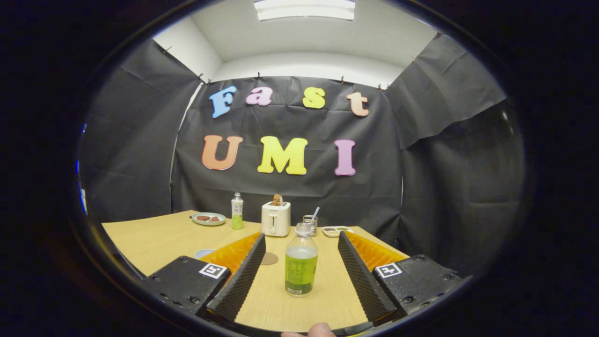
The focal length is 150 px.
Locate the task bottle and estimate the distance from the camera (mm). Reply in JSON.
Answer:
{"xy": [300, 260], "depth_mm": 194}

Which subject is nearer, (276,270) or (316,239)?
(276,270)

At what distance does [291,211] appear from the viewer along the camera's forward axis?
90.6cm

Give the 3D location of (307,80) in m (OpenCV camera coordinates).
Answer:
(0.034, -0.900, 1.076)

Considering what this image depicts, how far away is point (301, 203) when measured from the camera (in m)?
0.92

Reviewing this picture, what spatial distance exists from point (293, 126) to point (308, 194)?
534 millimetres

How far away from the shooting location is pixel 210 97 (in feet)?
3.31

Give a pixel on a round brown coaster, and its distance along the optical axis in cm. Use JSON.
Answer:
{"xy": [269, 258], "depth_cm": 38.1}

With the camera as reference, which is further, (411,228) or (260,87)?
(260,87)

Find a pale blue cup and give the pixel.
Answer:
(204, 253)

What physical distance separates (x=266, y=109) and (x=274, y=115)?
0.10m

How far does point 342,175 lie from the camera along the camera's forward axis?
0.95 metres

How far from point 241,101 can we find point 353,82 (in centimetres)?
101.6

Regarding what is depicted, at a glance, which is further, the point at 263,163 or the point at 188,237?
the point at 263,163

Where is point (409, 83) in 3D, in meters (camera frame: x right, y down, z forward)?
(0.766, -0.729, 0.679)

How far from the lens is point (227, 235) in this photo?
1.714ft

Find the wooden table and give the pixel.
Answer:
(149,238)

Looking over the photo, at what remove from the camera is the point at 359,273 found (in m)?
0.07

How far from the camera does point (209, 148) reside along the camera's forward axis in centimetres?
93.9

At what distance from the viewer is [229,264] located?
75 mm

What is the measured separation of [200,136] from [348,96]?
1.24 metres
